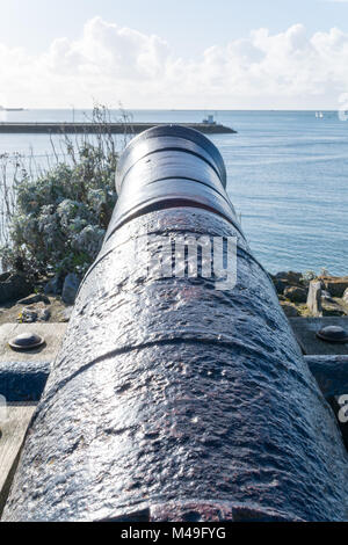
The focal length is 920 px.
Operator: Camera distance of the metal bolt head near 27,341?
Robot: Depth: 245.0 centimetres.
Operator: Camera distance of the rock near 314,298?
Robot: Depth: 392.9 centimetres.
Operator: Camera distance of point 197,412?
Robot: Depth: 138.8 centimetres.
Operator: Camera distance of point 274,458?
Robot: Depth: 136.4 centimetres.
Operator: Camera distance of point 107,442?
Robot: Depth: 139.3 centimetres.
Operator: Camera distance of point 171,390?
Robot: Depth: 141.9 centimetres.
